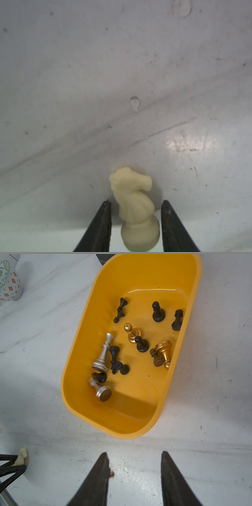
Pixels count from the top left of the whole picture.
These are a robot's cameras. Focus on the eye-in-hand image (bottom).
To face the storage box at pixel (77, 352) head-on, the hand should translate 9.3 centimeters left and 2.3 centimeters up.
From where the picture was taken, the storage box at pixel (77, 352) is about 23.1 centimeters away.
